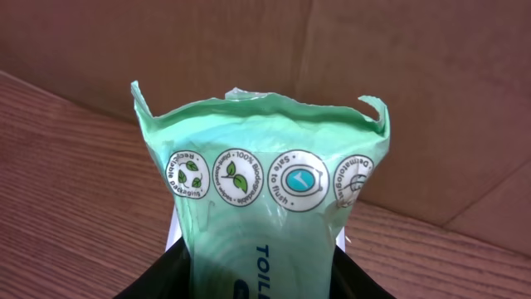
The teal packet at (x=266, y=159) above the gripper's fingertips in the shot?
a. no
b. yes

b

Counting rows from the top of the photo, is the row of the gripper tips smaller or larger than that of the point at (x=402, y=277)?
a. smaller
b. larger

a

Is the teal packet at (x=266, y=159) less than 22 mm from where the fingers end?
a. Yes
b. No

b

